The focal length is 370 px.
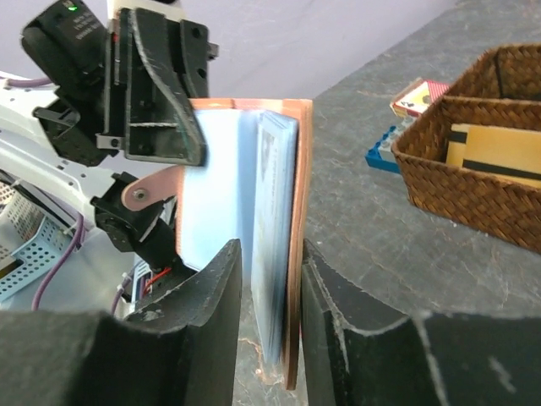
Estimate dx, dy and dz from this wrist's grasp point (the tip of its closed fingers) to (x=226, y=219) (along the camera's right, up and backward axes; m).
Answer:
(-0.023, 0.008, -0.049)

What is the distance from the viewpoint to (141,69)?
246mm

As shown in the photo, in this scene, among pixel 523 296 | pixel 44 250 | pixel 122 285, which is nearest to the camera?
pixel 523 296

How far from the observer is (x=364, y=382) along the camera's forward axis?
49 mm

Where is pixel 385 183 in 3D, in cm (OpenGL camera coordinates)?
(14.5, 2.5, -45.9)

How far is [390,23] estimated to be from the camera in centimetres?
78.1

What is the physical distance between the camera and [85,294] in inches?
25.38

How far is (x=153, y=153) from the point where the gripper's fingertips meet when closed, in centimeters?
13.9

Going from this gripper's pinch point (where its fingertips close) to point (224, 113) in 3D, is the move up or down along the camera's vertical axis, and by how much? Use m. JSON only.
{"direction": "up", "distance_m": 0.064}

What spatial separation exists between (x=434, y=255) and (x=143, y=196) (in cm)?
27.2

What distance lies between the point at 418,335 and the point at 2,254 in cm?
88.6

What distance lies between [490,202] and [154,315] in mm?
312

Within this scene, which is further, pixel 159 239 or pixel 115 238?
pixel 159 239

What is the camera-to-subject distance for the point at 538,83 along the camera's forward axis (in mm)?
400

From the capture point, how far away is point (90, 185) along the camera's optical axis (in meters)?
0.477

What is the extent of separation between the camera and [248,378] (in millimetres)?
360

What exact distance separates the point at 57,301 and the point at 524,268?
73.5cm

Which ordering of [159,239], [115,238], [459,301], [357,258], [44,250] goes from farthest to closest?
1. [44,250]
2. [159,239]
3. [115,238]
4. [357,258]
5. [459,301]

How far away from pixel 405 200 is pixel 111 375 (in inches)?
16.71

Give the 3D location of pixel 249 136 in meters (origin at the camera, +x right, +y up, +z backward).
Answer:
(-0.010, 0.033, -0.183)

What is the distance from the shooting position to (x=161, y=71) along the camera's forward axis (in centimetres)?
23.1

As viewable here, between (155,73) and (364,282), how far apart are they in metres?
0.273

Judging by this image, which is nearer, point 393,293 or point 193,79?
point 193,79

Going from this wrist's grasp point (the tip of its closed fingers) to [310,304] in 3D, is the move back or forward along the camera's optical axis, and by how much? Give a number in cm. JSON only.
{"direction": "back", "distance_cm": 6.7}

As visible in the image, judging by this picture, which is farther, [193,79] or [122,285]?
[122,285]

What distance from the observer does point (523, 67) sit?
0.399 metres

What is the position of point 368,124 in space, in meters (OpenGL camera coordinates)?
(0.154, 0.123, -0.573)
